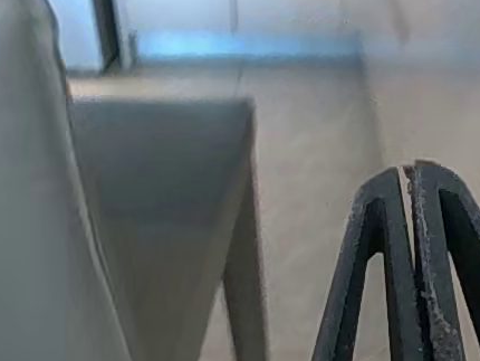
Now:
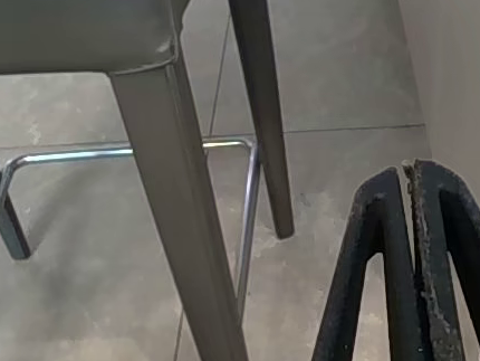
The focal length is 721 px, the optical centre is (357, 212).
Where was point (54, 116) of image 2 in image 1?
hidden
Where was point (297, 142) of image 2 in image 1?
out of view
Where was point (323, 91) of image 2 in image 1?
[311, 298]
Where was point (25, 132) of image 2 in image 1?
out of view
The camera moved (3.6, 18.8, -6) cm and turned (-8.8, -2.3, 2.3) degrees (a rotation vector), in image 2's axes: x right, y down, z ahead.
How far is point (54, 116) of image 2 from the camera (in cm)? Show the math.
In image 1: hidden, so can't triangulate
Depth by eye ~ 134.1 cm
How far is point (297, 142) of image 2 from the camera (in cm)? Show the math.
In image 1: out of view, so can't triangulate
Depth by eye ~ 126.7 cm
